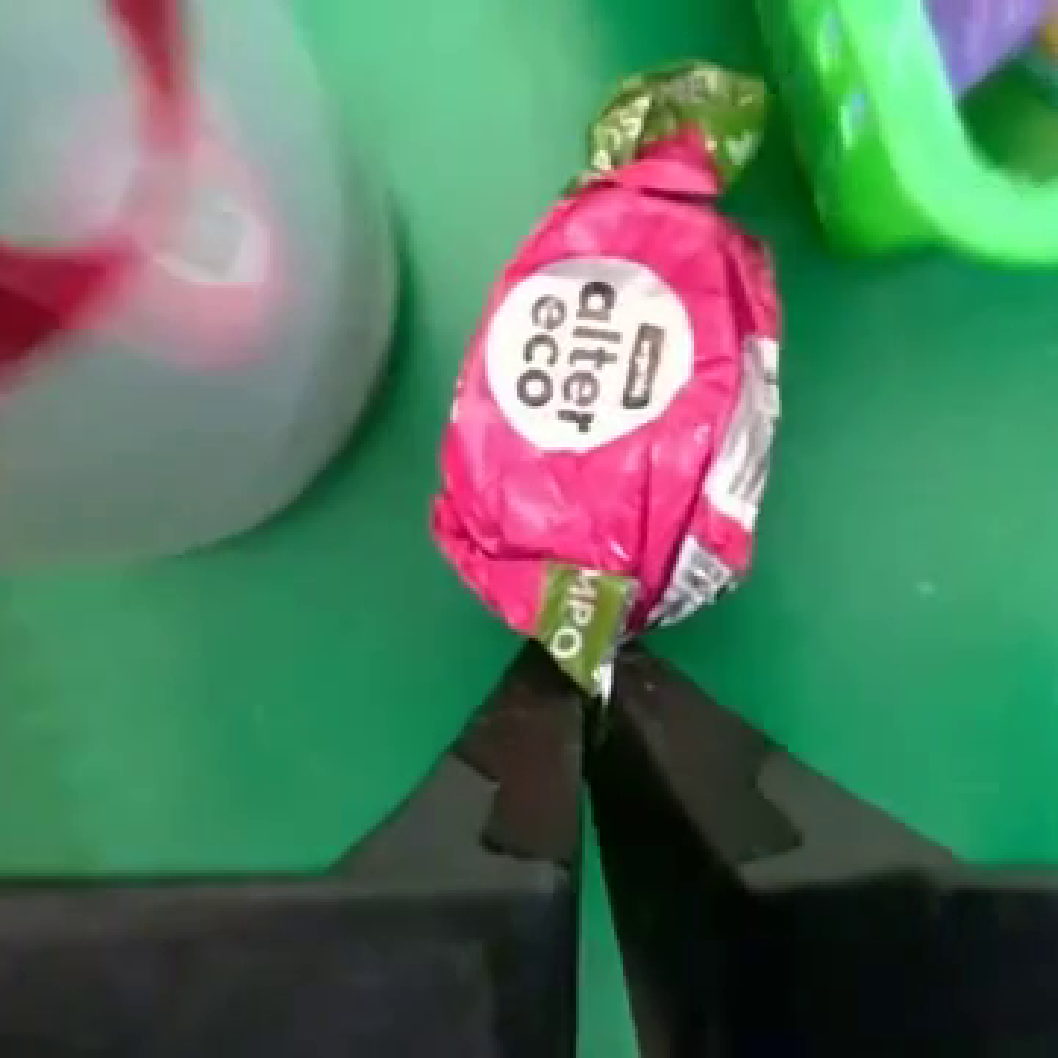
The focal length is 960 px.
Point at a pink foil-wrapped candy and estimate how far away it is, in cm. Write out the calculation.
Location: (606, 398)
Opposite edges: (563, 669), (681, 66)
Apparent span = sqrt((681 - 563)^2 + (669 - 66)^2) = 614 px
Physical span: about 6.6 cm
Depth = focal length * physical span / apparent span = 960 * 6.6 / 614 = 10.3 cm
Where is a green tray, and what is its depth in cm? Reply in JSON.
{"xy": [1012, 148], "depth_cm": 11.1}
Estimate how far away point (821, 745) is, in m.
0.114
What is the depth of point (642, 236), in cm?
9.7
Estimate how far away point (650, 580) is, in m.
0.094
